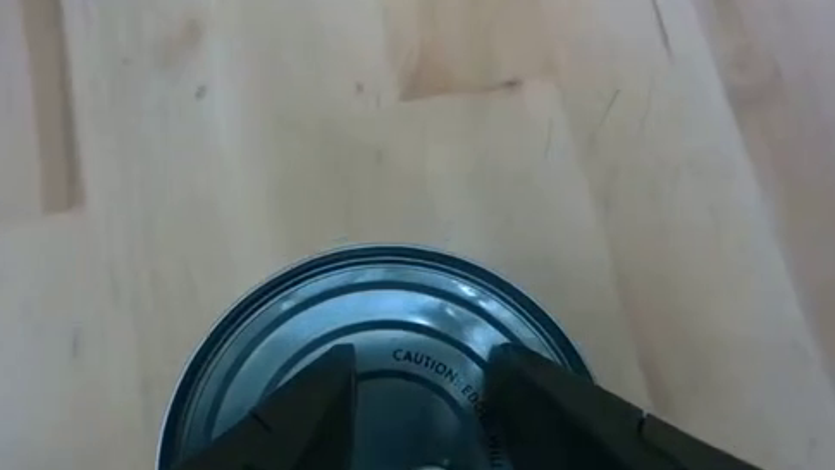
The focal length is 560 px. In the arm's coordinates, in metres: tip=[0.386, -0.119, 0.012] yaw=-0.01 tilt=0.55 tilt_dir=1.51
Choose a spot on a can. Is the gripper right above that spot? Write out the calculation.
Can: pixel (403, 302)
Spot straight below the gripper: (430, 363)
Offset right in the picture: about -0.005 m
Offset up in the picture: about 0.012 m
Picture right, in the arm's axes = (cos(yaw), sin(yaw)) = (cos(-0.01), sin(-0.01)) = (1.000, -0.010)
Picture up, in the arm's axes = (-sin(yaw), cos(yaw)) = (0.010, 1.000)
Move = offset right * picture right + offset up * picture up = -0.005 * (1.000, -0.010) + 0.012 * (0.010, 1.000) = (-0.005, 0.012) m
Goal = tip + move = (0.386, -0.119) + (-0.005, 0.012) = (0.381, -0.107) m
Distance to move = sqrt((-0.005)^2 + 0.012^2) = 0.013 m
Lined up (within 0.02 m)? 0.013 < 0.02, so yes
